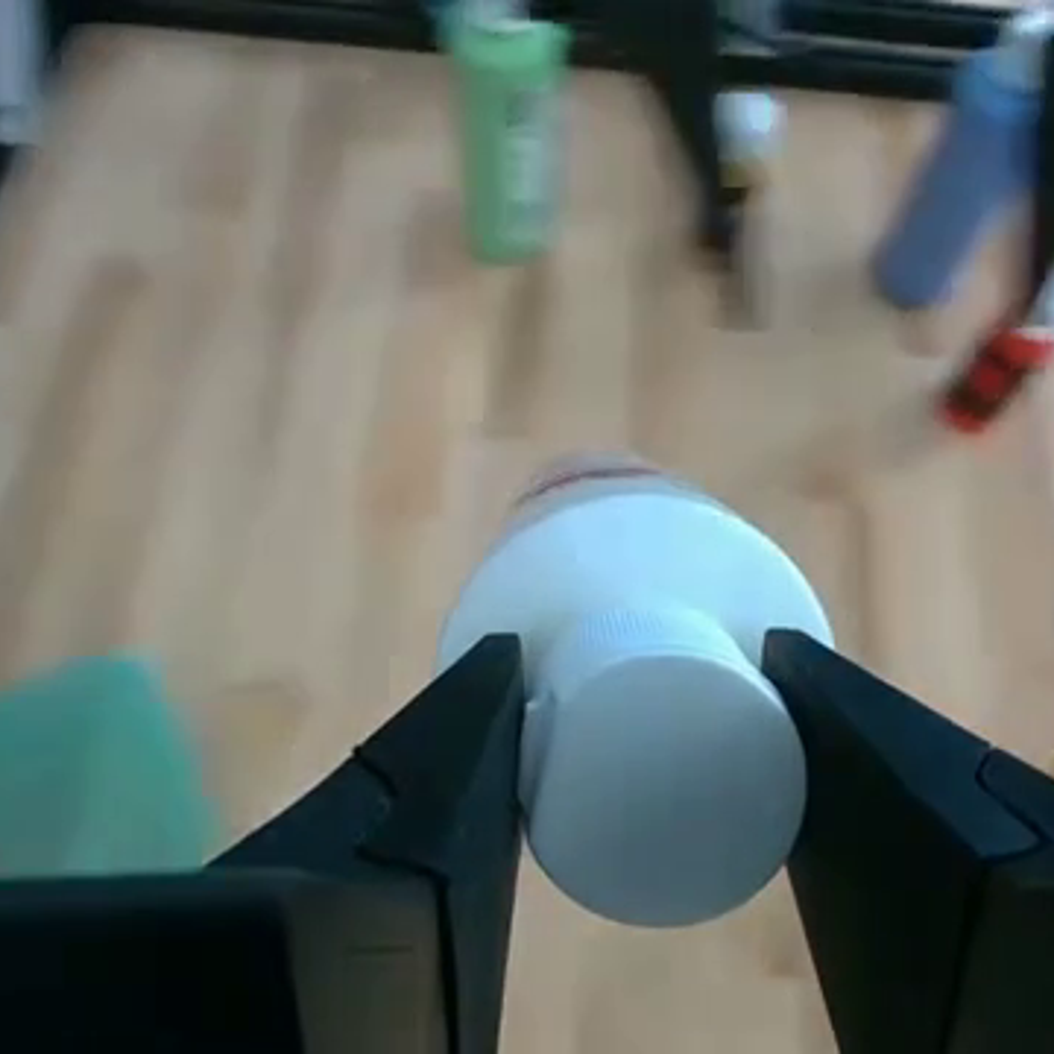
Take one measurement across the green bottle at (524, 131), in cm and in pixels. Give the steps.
True size ≈ 4.8 cm
Edge pixels: (461, 131), (560, 131)
Apparent size = 560 - 461 = 99 px
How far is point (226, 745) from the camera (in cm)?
41.8
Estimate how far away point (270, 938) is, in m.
0.037
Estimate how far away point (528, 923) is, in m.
0.394
